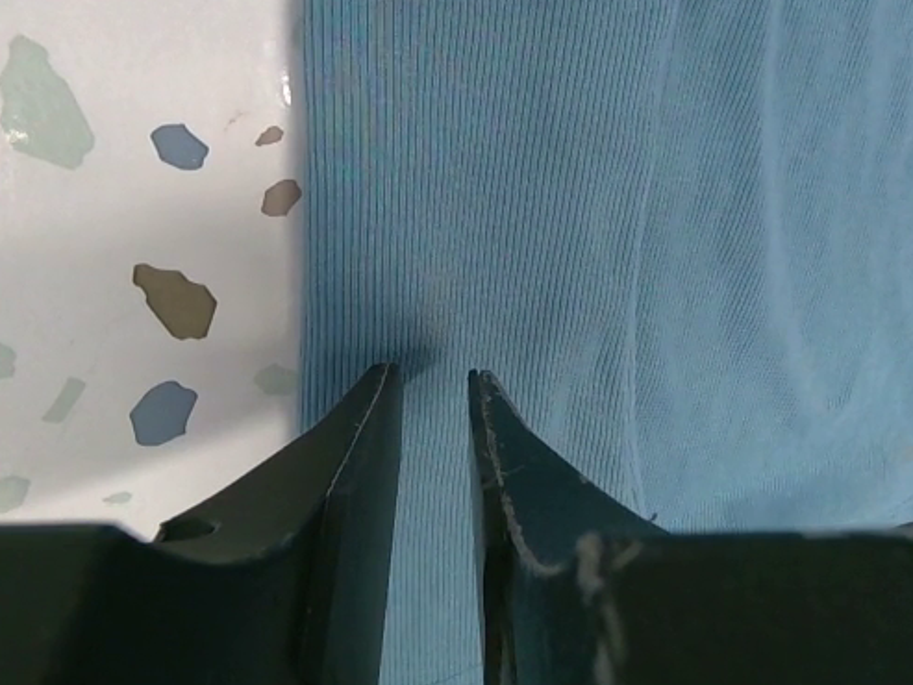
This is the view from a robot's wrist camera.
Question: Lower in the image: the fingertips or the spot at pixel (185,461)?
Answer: The spot at pixel (185,461)

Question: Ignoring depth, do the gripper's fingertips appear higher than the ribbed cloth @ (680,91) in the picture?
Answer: No

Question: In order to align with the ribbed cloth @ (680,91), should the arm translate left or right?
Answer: Right

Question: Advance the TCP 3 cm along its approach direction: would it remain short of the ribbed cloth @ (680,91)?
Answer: Yes

